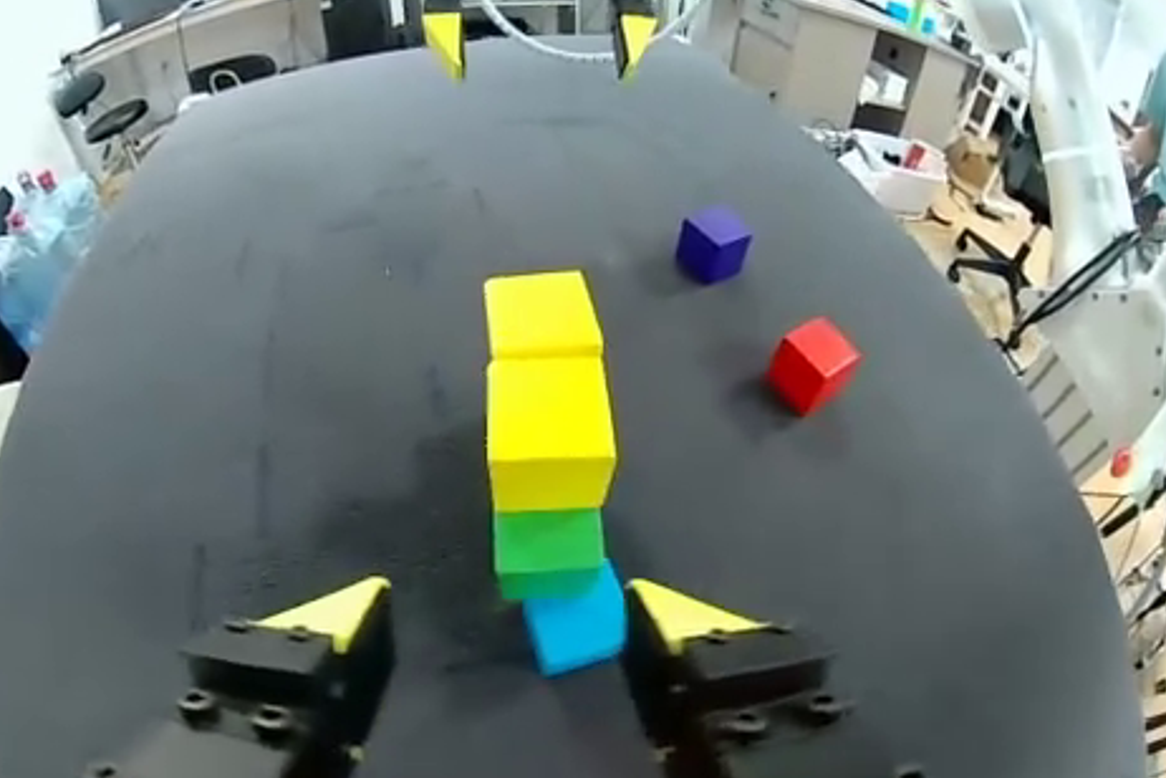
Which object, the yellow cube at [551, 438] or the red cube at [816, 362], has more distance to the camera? red cube
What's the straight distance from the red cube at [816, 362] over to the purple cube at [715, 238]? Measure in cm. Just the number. 9.2
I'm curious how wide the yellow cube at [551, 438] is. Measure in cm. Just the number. 3.0
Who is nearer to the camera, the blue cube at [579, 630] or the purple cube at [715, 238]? blue cube
